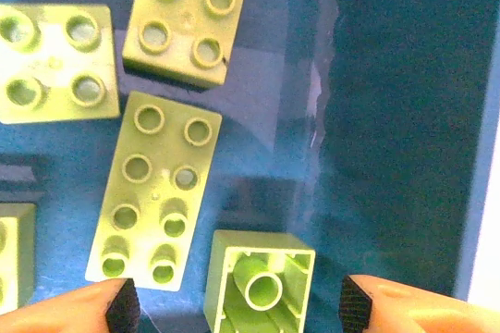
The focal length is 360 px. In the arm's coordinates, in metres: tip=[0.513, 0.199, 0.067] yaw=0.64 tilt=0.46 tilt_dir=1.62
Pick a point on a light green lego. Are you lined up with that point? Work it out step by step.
Light green lego: pixel (261, 271)
Where the gripper would land: (215, 257)
Error right in the image ≈ 0.014 m
Error up in the image ≈ -0.004 m
Image right, in the arm's axes = (cos(yaw), sin(yaw)) = (cos(0.64), sin(0.64)) = (0.802, 0.597)
Image up, in the arm's axes = (-sin(yaw), cos(yaw)) = (-0.597, 0.802)
Move = error right * image right + error up * image up = 0.014 * (0.802, 0.597) + (-0.004) * (-0.597, 0.802) = (0.014, 0.005) m
New position = tip + move = (0.513, 0.199) + (0.014, 0.005) = (0.527, 0.204) m
Length of the move = sqrt(0.014^2 + 0.005^2) = 0.015 m
Lined up (within 0.02 m)? 0.015 < 0.02, so yes
